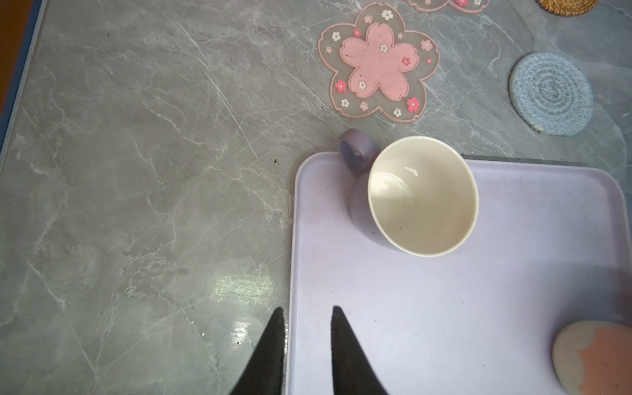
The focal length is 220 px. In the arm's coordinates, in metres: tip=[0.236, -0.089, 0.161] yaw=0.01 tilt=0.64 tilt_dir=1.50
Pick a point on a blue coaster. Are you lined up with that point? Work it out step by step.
Blue coaster: at (549, 87)
Going straight down, the gripper lands at: (297, 268)
Offset right in the image ≈ 0.317 m
Offset up in the image ≈ 0.205 m
Image right, in the arm's axes = (cos(yaw), sin(yaw)) = (cos(0.01), sin(0.01)) = (1.000, 0.010)
Image up, in the arm's axes = (-sin(yaw), cos(yaw)) = (-0.010, 1.000)
Move = offset right × image right + offset up × image up = 0.317 × (1.000, 0.010) + 0.205 × (-0.010, 1.000) = (0.315, 0.208) m
Target = tip + move = (0.236, -0.089) + (0.315, 0.208) = (0.551, 0.119) m
Length of the move = √(0.315² + 0.208²) = 0.377 m
Lined up (within 0.02 m)? 0.377 ≥ 0.02, so no
